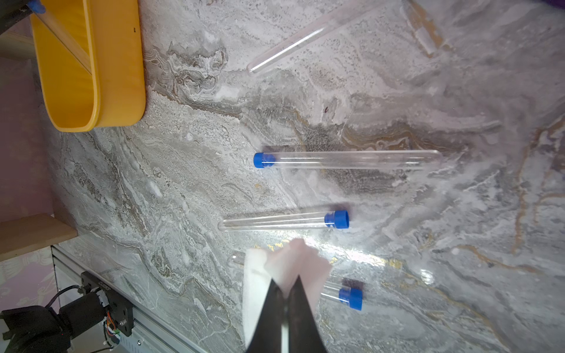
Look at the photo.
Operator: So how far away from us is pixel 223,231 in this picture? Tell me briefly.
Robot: From the viewpoint of this photo, pixel 223,231 is 0.26 m away.
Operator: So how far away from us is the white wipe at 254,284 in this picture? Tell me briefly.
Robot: From the viewpoint of this photo, the white wipe at 254,284 is 0.11 m away.
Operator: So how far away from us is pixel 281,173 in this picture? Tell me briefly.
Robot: From the viewpoint of this photo, pixel 281,173 is 0.21 m away.
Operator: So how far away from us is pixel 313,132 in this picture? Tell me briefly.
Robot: From the viewpoint of this photo, pixel 313,132 is 0.19 m away.
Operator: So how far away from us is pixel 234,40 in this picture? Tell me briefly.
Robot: From the viewpoint of this photo, pixel 234,40 is 0.22 m away.
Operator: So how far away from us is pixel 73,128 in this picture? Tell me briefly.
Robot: From the viewpoint of this photo, pixel 73,128 is 0.28 m away.
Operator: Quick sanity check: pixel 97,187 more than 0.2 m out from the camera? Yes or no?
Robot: yes
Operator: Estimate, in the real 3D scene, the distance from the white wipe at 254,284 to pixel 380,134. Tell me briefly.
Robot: The actual distance between the white wipe at 254,284 and pixel 380,134 is close to 0.14 m.
